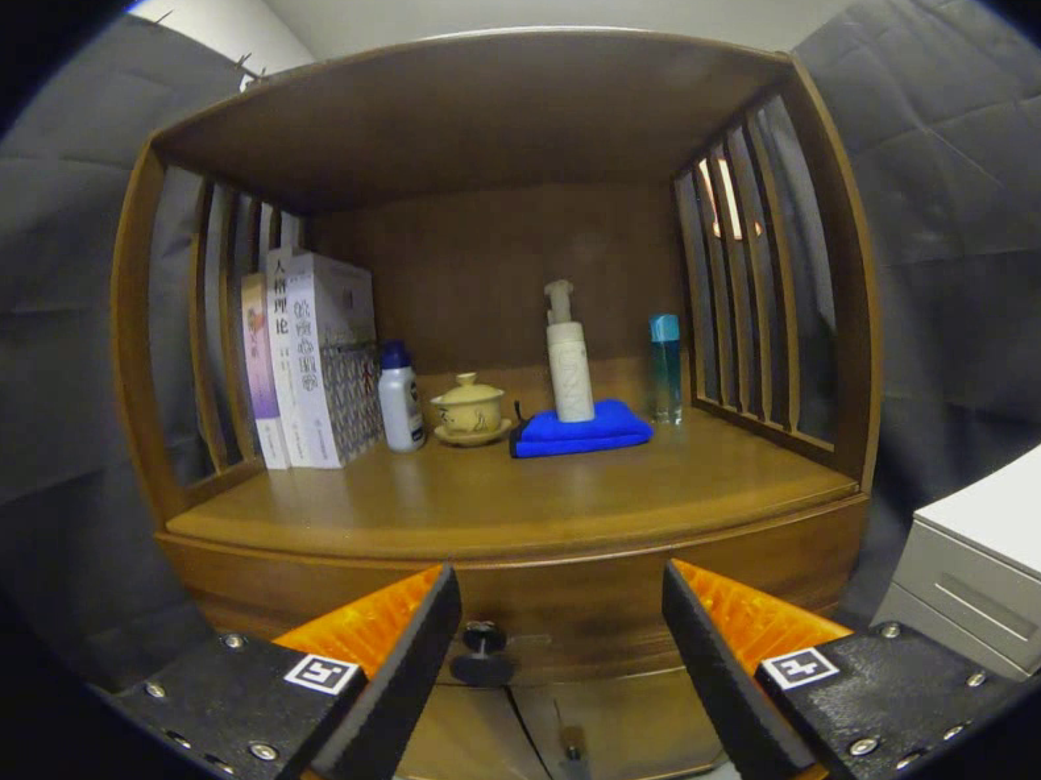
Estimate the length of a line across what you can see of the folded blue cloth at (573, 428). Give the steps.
Physical size: about 13.1 cm
Endpoints: (514, 437), (640, 419)
Size in the image = sqrt((640 - 514)^2 + (437 - 419)^2) = 127 px
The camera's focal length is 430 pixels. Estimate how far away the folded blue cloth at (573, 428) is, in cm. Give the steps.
Depth = focal length * physical size / size in the image = 430 * 13.1 / 127 = 44.4 cm
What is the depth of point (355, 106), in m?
0.252
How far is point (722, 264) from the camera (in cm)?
45.0
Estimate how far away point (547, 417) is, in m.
0.513
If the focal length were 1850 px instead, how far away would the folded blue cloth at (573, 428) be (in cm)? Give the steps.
Depth = focal length * physical size / size in the image = 1850 * 13.1 / 127 = 190.8 cm
